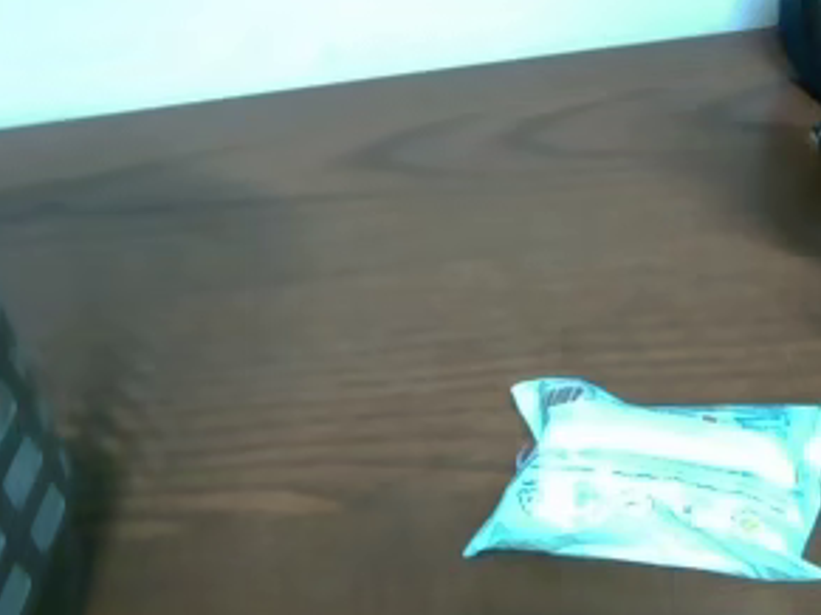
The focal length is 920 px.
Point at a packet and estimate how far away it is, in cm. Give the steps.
Pixel: (664, 486)
Edge pixels: (649, 562), (660, 407)
Size in the image = sqrt((660 - 649)^2 + (562 - 407)^2) = 155 px
Real size ≈ 5.7 cm
Depth = focal length * real size / size in the image = 920 * 5.7 / 155 = 33.8 cm
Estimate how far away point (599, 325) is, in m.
0.409
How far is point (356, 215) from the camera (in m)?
0.482
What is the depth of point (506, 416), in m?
0.375
